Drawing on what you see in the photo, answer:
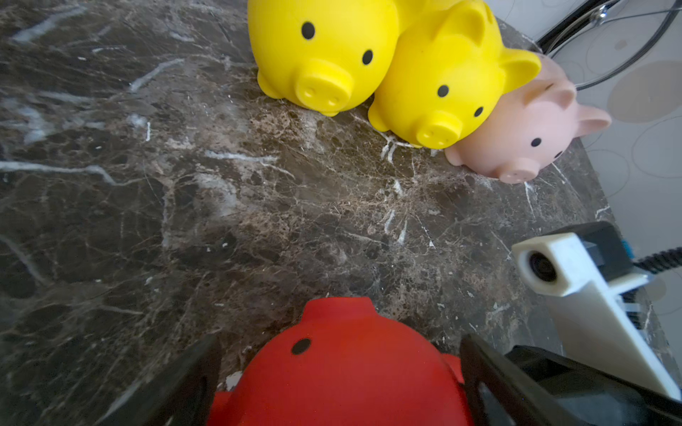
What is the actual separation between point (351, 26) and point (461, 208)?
0.204 m

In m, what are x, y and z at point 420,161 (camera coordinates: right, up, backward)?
(0.087, 0.050, -0.251)

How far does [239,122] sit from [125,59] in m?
0.074

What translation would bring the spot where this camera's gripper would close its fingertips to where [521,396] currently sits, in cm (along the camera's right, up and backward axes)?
(5.0, 0.3, 3.0)

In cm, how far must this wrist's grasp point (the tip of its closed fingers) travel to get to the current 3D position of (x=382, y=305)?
9.7

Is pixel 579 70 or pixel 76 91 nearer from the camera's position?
pixel 76 91

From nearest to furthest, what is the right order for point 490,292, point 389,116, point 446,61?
point 446,61 < point 389,116 < point 490,292

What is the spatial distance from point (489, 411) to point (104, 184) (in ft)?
0.660

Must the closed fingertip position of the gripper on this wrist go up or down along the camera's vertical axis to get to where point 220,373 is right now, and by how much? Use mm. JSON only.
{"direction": "down", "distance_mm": 32}

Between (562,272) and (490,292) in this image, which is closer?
(562,272)

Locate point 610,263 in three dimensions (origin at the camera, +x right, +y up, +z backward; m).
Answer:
(0.158, -0.028, -0.138)

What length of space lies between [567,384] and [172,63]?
300 mm

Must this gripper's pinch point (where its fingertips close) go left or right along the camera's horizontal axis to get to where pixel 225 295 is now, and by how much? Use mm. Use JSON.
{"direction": "left", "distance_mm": 67}

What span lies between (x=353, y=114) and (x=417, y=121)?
0.066 meters

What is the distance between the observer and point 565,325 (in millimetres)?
157

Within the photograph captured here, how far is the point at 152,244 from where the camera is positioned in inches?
5.21

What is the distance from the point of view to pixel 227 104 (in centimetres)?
17.5

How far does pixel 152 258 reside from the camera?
0.131 meters

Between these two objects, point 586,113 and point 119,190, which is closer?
point 119,190

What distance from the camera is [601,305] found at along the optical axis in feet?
0.436

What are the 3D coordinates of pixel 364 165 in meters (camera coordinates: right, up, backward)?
(0.024, 0.040, -0.216)

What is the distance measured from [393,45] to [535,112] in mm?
138

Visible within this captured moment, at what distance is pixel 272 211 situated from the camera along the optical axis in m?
0.167

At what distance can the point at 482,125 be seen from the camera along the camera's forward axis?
217mm

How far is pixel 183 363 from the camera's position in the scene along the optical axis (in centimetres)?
7.6

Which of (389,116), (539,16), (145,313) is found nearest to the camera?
(145,313)

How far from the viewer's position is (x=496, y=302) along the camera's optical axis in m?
0.243
